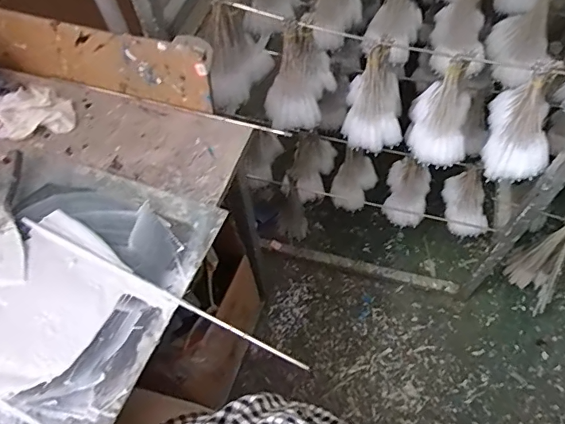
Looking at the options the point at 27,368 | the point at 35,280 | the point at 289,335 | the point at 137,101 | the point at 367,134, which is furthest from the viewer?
the point at 289,335

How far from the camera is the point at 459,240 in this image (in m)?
1.361

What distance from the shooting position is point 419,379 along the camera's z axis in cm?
116.8

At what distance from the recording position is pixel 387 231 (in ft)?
4.511

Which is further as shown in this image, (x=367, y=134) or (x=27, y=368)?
(x=367, y=134)

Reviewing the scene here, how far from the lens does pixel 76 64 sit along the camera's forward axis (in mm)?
760

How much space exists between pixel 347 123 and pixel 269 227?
0.558m

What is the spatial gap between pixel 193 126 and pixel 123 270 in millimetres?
265

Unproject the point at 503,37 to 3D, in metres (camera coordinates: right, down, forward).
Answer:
(0.479, -0.380, 0.959)

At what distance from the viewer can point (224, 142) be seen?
723 millimetres

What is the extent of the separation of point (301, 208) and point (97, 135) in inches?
21.43

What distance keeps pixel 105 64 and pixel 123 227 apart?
28.6 cm

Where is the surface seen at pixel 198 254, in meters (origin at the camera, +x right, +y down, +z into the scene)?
(-0.111, 0.057, 0.617)

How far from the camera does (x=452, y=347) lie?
3.949 ft

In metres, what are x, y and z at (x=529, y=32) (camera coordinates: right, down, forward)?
(0.508, -0.370, 0.908)

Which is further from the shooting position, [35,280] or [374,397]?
[374,397]

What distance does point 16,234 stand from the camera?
62.4 cm

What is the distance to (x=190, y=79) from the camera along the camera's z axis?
718 millimetres

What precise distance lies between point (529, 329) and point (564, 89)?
2.265 feet

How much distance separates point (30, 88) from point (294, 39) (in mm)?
447

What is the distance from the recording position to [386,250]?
136.2cm

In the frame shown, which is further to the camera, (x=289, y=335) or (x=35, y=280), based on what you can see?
(x=289, y=335)

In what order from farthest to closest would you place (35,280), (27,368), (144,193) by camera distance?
(144,193)
(35,280)
(27,368)
